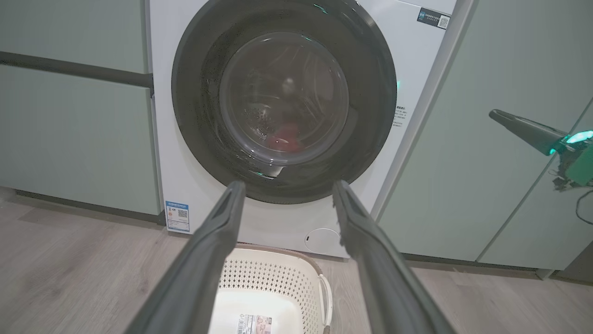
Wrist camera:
Going straight from the red clothes to the blue sticker covers 43cm.
In this image, the depth of the washing machine door is roughly 51cm.
The blue sticker lies at roughly 69cm from the camera.
The red clothes appears at a camera distance of 59cm.
The span of the blue sticker from edge to edge is 8cm.
